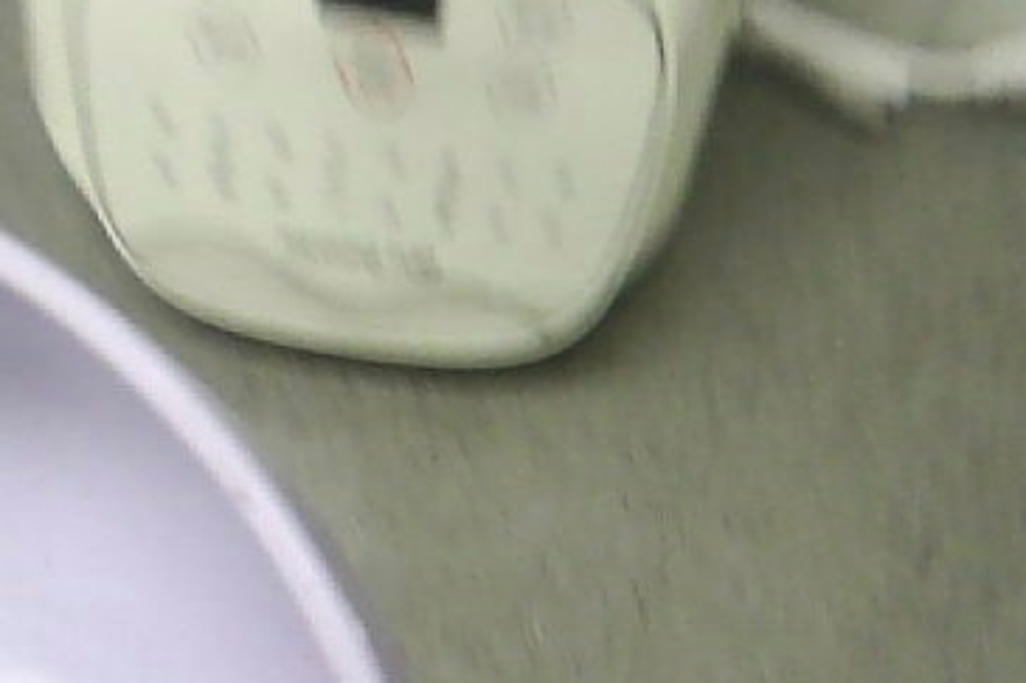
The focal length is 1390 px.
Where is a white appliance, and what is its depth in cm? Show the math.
Pixel: (378, 88)
Opposite edges: (40, 101), (709, 101)
Apparent size = 709 - 40 = 669 px
Real size ~ 18.1 cm
Depth = focal length * real size / apparent size = 1390 * 18.1 / 669 = 37.6 cm
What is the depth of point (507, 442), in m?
0.45
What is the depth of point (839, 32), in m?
0.55
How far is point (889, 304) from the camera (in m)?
0.52
